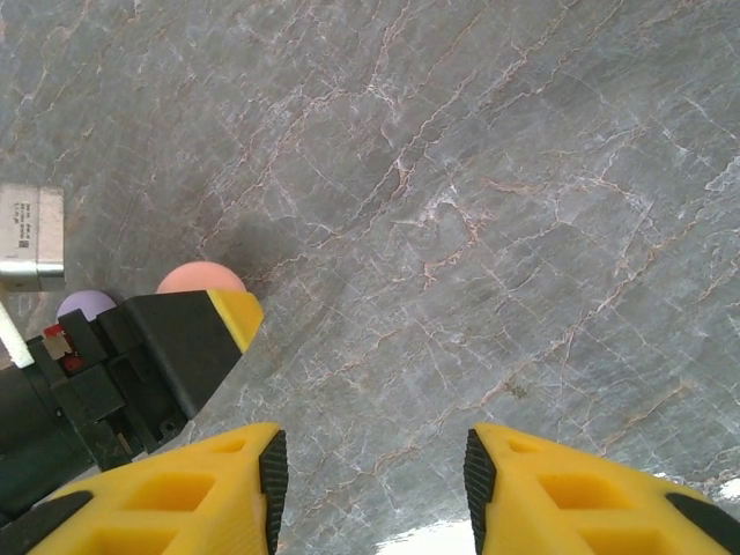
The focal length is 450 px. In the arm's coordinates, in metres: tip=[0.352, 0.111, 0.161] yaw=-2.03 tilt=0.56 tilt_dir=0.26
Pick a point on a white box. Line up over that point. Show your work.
White box: pixel (29, 226)
Spot straight below the gripper: (486, 333)
Error right in the picture ≈ -0.167 m
Error up in the picture ≈ 0.052 m
Picture right, in the arm's axes = (cos(yaw), sin(yaw)) = (cos(-2.03), sin(-2.03)) = (-0.443, -0.896)
Picture up, in the arm's axes = (-sin(yaw), cos(yaw)) = (0.896, -0.443)
Move = error right × picture right + error up × picture up = -0.167 × (-0.443, -0.896) + 0.052 × (0.896, -0.443) = (0.121, 0.127) m
Target = tip + move = (0.352, 0.111) + (0.121, 0.127) = (0.473, 0.238) m
Length of the move = √(0.121² + 0.127²) = 0.175 m
Lined up before moving (within 0.02 m)? 0.175 ≥ 0.02, so no
